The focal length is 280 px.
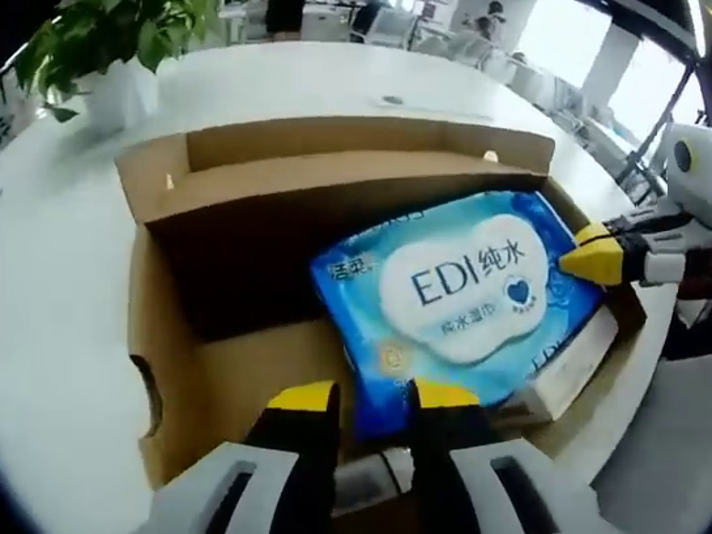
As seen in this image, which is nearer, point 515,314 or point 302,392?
point 302,392

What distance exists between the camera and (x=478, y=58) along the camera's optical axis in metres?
2.266

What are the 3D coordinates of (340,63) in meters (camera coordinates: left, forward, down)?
(0.048, 0.544, -0.499)

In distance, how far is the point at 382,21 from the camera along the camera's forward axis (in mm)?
1697

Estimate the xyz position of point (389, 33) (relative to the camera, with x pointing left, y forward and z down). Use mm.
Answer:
(-270, 1860, -2159)

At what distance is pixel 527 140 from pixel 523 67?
488.7 cm

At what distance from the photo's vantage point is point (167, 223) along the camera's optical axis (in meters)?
0.104

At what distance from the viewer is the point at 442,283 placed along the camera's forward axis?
0.452ft

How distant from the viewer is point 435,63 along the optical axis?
29.64 inches

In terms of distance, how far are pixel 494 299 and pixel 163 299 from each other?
167mm

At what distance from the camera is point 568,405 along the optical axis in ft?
0.338

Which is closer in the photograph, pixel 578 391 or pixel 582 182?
pixel 578 391

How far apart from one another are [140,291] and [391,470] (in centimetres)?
13.8

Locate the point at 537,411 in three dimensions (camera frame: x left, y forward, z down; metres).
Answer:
(-0.094, 0.108, 0.078)

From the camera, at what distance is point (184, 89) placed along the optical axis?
38.4 centimetres

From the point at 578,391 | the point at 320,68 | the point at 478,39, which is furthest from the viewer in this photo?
the point at 478,39

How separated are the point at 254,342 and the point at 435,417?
0.411ft

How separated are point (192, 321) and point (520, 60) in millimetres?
5257

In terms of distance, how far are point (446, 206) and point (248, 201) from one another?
4.44 inches

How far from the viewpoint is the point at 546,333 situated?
0.131m

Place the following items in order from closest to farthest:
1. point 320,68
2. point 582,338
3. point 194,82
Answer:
1. point 582,338
2. point 194,82
3. point 320,68

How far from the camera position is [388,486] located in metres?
0.104
